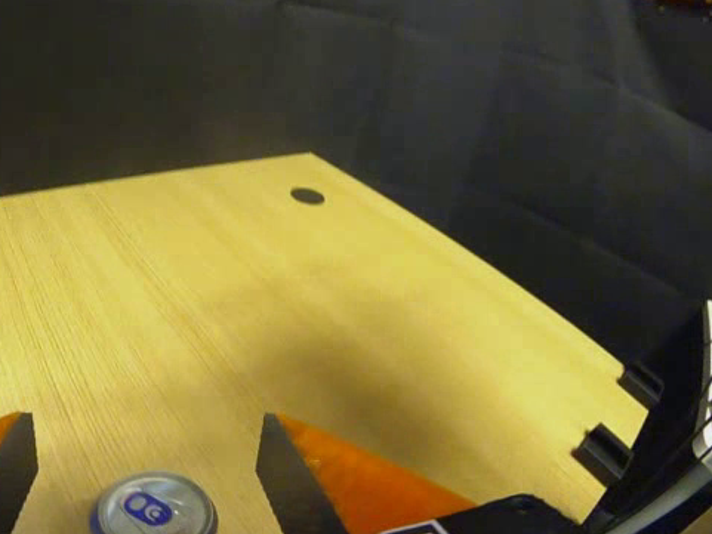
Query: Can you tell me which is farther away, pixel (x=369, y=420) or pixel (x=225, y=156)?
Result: Pixel (x=225, y=156).
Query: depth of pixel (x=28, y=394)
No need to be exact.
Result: Around 33 cm.
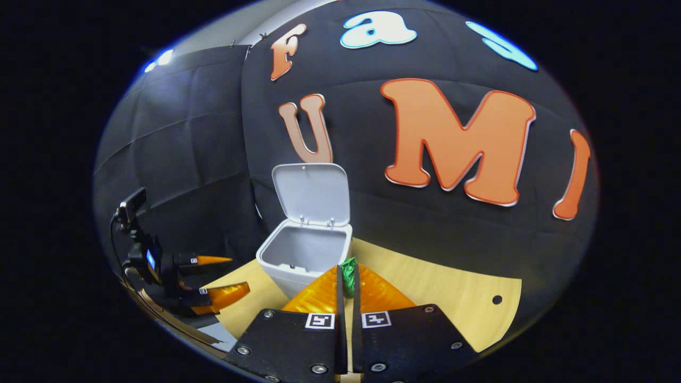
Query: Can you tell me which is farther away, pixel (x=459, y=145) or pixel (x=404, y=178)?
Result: Pixel (x=404, y=178).
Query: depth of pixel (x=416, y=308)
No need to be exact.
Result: Around 6 cm.
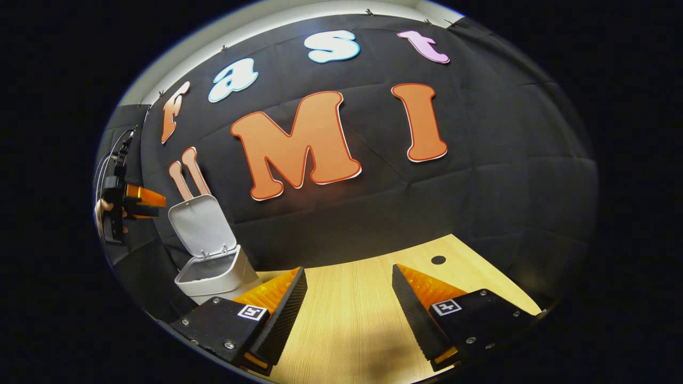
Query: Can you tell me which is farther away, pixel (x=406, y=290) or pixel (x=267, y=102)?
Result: Pixel (x=267, y=102).
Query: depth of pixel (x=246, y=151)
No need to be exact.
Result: Around 45 cm.
